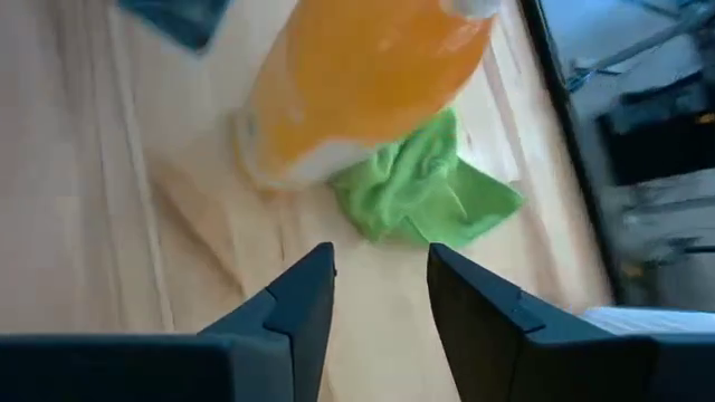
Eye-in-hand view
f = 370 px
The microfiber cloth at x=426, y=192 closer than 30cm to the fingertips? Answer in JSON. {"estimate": true}
